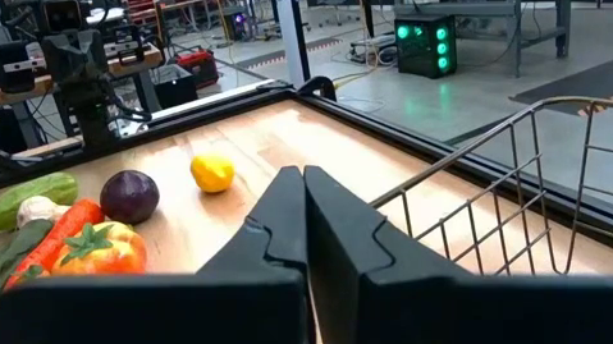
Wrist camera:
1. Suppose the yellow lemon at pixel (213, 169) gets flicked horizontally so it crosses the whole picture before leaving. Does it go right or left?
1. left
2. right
2.
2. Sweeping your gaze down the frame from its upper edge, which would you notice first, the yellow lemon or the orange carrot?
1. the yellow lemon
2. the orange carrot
1.
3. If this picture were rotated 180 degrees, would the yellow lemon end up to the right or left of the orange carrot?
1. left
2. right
1.
